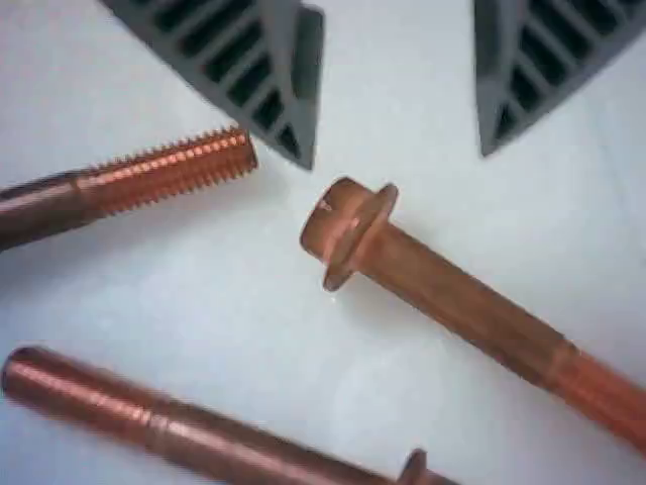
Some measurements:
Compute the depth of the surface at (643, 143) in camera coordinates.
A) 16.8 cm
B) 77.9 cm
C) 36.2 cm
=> A
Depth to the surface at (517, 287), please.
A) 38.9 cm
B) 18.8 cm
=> B
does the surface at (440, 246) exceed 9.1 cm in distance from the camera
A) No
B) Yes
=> B
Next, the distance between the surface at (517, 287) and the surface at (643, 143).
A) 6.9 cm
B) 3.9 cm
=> A
